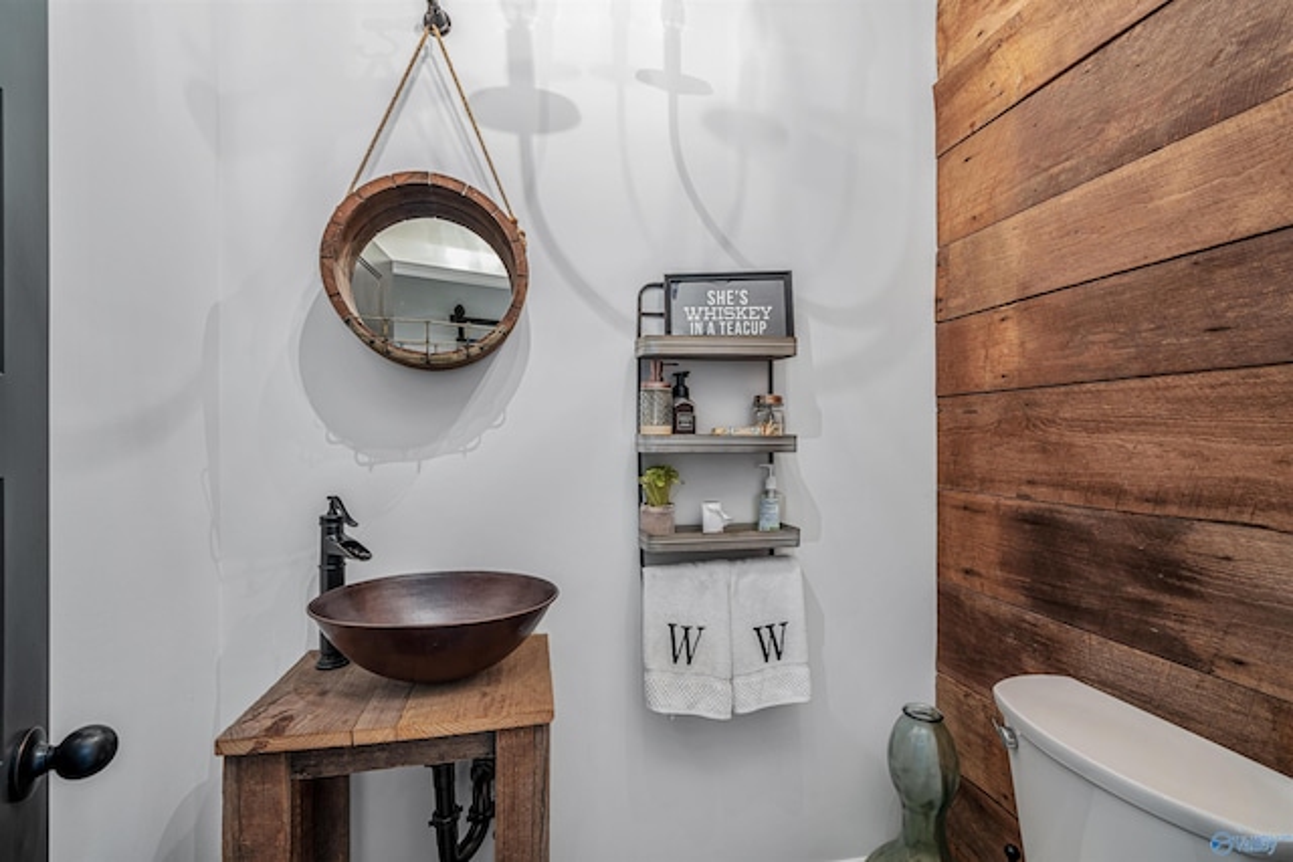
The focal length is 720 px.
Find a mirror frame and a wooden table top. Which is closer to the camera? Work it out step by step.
Mirror frame: pixel (403, 208), depth ~ 155.0 cm
Wooden table top: pixel (390, 707), depth ~ 120.8 cm
Comparison: 120.8 < 155.0
Closer: wooden table top
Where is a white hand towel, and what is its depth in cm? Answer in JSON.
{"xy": [687, 638], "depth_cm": 160.8}
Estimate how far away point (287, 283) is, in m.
1.538
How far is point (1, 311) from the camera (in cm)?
80.5
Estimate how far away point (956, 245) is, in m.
1.753
